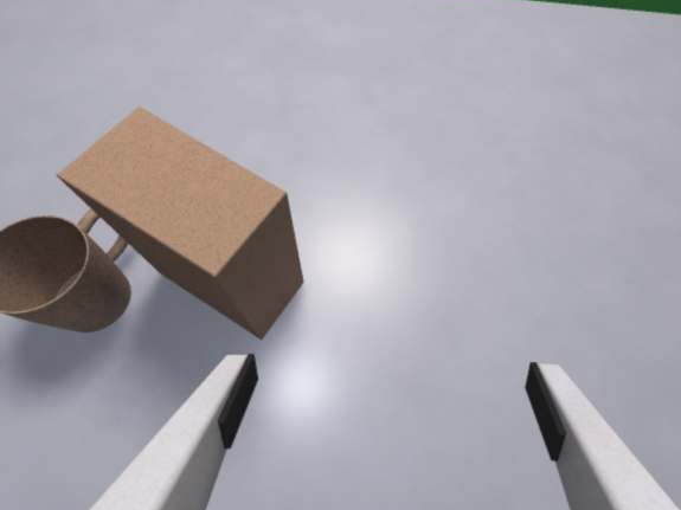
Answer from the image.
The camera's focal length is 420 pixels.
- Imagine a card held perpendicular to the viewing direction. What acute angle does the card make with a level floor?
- around 23°
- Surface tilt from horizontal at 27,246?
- around 86°
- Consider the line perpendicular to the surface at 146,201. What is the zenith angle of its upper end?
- around 0°
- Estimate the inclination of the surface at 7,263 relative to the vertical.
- around 3°
